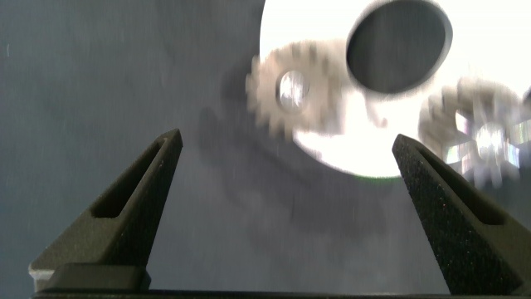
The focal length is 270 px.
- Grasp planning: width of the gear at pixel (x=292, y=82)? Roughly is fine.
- 53mm
